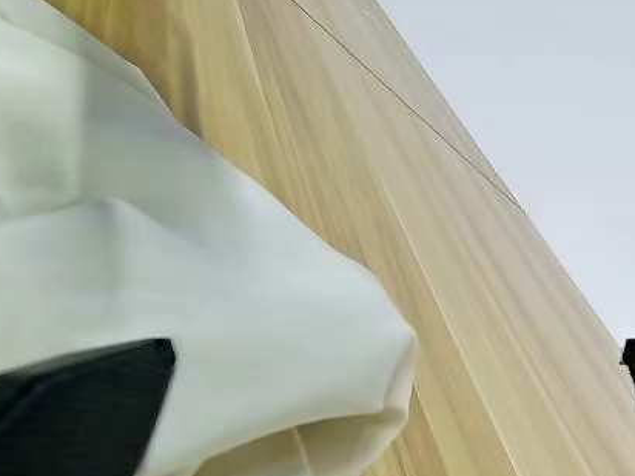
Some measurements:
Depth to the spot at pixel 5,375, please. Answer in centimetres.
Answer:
Roughly 7.0 centimetres from the viewpoint.
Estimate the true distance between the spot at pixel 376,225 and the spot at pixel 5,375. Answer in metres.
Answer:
Somewhere around 0.296 metres.
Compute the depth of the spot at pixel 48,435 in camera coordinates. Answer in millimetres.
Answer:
Depth: 65 millimetres.
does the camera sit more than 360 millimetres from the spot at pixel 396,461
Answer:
no
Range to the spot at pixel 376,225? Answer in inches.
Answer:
The camera is 13.8 inches from the spot at pixel 376,225.
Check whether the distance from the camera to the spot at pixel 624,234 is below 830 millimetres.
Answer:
yes
